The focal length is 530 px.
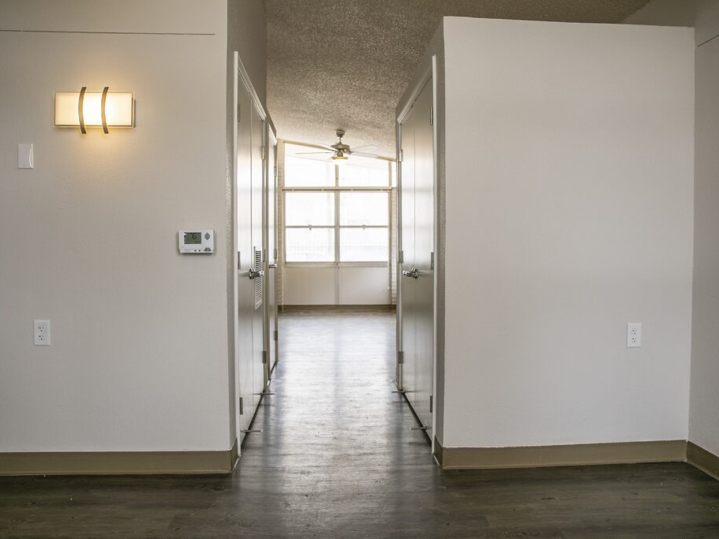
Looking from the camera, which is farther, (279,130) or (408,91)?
(279,130)

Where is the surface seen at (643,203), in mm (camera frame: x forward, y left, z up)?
(2697, -1449, 334)

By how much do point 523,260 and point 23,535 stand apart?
2435mm

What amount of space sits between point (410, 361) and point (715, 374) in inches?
72.5

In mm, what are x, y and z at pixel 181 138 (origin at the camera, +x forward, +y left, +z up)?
(2565, 853, 630)

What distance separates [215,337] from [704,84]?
2717 millimetres

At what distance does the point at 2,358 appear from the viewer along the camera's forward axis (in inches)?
102

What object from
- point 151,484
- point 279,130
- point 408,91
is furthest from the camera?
point 279,130

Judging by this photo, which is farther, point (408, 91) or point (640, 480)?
point (408, 91)

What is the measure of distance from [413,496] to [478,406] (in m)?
0.57

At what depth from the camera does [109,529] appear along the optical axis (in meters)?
2.09

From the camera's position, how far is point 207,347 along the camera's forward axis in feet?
8.54

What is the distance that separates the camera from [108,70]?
101 inches

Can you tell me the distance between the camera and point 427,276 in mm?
3065

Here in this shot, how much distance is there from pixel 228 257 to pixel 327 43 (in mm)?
2795

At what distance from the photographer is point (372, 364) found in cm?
506

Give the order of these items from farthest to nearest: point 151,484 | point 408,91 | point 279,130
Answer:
point 279,130 > point 408,91 > point 151,484

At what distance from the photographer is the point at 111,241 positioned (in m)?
2.58

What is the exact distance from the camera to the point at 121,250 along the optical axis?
2.58m

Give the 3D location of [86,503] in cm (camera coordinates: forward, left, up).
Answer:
(230, 117, -101)

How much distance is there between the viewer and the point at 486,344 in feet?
8.70

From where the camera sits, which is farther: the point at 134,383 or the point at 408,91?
the point at 408,91

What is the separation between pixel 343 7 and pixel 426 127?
149 cm
